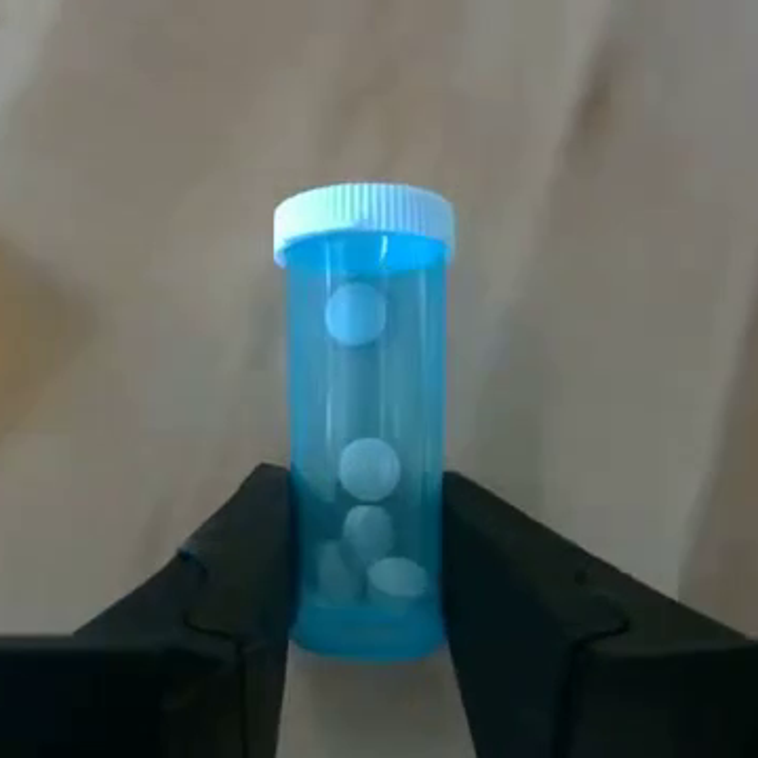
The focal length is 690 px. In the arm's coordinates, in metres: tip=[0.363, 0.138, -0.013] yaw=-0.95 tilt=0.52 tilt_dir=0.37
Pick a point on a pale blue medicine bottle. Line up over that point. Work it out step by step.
Pale blue medicine bottle: at (363, 401)
Spot straight below the gripper: (374, 503)
Error right in the picture ≈ -0.007 m
Error up in the picture ≈ 0.015 m
Picture right, in the arm's axes = (cos(yaw), sin(yaw)) = (cos(-0.95), sin(-0.95)) = (0.582, -0.813)
Picture up, in the arm's axes = (-sin(yaw), cos(yaw)) = (0.813, 0.582)
Move = error right * picture right + error up * picture up = -0.007 * (0.582, -0.813) + 0.015 * (0.813, 0.582) = (0.008, 0.014) m
New position = tip + move = (0.363, 0.138) + (0.008, 0.014) = (0.371, 0.152) m
Length of the move = sqrt(0.008^2 + 0.014^2) = 0.016 m
Lined up before moving (within 0.02 m)? 0.016 < 0.02, so yes
